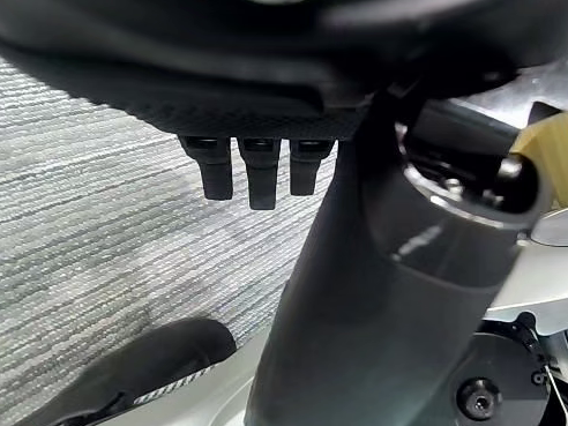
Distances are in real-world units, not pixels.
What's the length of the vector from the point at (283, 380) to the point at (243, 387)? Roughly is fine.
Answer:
Somewhere around 10 cm.
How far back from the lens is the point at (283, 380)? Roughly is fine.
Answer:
I'd estimate 9 cm.
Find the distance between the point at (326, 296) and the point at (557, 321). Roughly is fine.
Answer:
approx 9 cm
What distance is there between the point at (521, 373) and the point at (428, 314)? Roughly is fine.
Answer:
Best guess: 8 cm.
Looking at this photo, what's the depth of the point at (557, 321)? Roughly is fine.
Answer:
The point at (557, 321) sits about 11 cm away.
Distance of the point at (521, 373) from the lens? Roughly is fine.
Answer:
Close to 12 cm.
